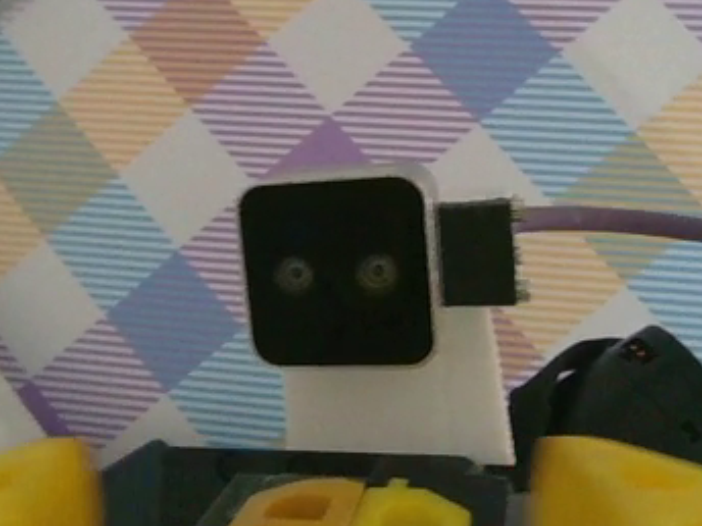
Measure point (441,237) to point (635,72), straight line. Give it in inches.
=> 21.5 inches
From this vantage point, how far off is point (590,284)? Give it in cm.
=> 66.5 centimetres
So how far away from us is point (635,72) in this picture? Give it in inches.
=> 25.7 inches
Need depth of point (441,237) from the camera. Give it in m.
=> 0.173 metres
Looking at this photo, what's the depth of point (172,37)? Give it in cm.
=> 68.7 centimetres
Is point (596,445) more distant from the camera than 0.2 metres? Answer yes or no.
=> No
